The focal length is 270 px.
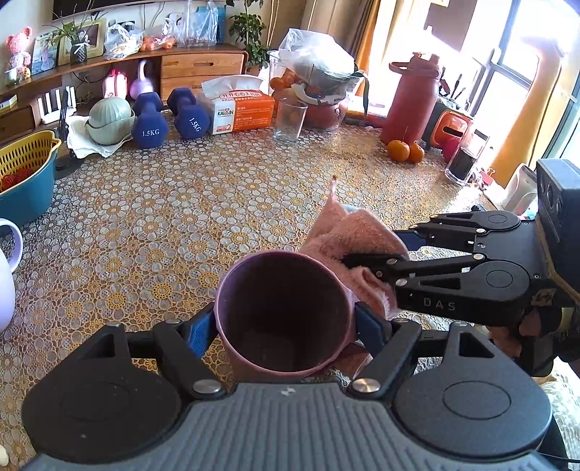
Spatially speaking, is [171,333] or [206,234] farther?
[206,234]

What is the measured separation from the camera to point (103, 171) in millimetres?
341

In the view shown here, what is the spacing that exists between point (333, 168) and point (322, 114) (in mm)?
171

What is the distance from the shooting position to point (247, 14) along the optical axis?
125.7 cm

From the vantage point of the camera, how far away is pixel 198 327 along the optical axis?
108 millimetres

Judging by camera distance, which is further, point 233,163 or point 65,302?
point 233,163

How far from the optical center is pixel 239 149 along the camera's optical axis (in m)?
0.445

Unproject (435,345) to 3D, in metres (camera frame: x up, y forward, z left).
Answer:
(-0.037, 0.080, -0.052)

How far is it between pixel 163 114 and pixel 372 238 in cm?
51.1

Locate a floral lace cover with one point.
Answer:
(181, 224)

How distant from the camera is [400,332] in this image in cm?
8.9

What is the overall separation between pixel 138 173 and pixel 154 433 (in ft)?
1.286

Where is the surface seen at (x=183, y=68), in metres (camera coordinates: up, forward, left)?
(0.987, 1.232, 0.588)

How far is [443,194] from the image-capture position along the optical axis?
49.6cm

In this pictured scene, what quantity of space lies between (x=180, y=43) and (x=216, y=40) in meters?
0.256

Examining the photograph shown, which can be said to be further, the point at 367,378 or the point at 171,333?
the point at 171,333

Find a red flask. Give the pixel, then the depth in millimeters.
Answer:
(411, 98), 503 millimeters

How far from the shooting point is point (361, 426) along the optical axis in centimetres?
4.5

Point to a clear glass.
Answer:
[290, 119]

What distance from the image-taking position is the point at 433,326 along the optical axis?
26.9 cm

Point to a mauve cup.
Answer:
(284, 315)
